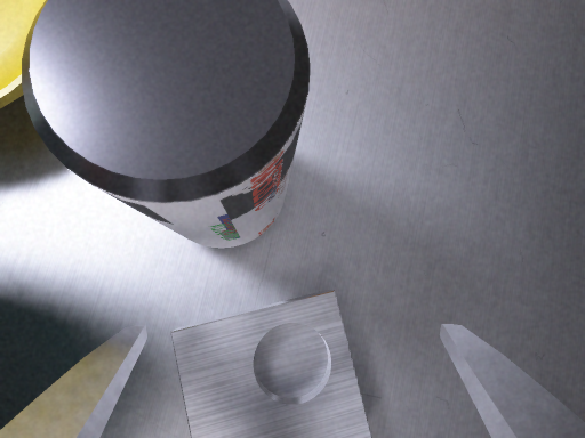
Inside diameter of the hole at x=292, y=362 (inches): 1.4 inches
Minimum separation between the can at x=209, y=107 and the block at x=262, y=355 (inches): 1.3 inches
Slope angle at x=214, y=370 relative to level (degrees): 0°
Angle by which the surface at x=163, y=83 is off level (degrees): 0°
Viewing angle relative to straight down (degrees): 10°
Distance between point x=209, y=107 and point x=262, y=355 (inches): 5.3 inches
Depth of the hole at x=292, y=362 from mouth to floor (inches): 0.4 inches
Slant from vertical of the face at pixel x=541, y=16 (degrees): 90°
